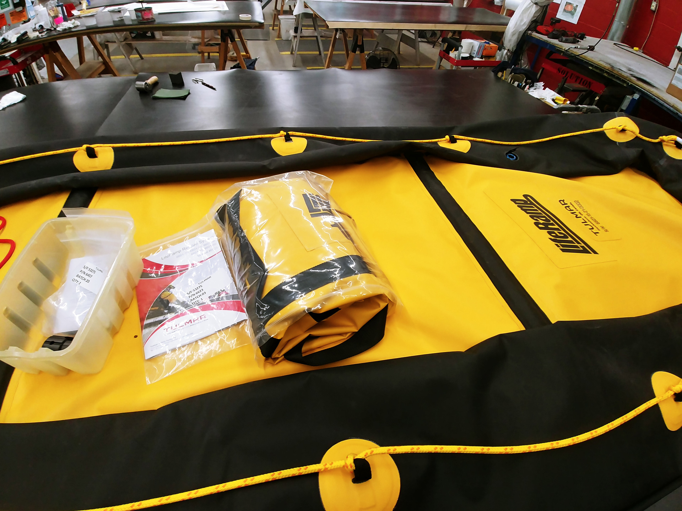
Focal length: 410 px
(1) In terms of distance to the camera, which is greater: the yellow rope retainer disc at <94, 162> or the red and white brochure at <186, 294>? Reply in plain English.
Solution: Comparing the yellow rope retainer disc at <94, 162> with the red and white brochure at <186, 294>, the object at greater depth is the yellow rope retainer disc.
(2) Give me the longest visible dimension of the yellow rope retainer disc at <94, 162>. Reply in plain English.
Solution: Lengthwise, the yellow rope retainer disc at <94, 162> comes in at around 114 millimeters.
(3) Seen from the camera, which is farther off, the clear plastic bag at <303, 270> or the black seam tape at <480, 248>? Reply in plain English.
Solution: Comparing the black seam tape at <480, 248> and the clear plastic bag at <303, 270>, the more distant object is the black seam tape.
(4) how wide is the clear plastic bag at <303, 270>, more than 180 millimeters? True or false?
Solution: True.
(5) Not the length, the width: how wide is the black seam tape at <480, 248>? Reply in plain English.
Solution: The width across the black seam tape at <480, 248> works out to 51 millimeters.
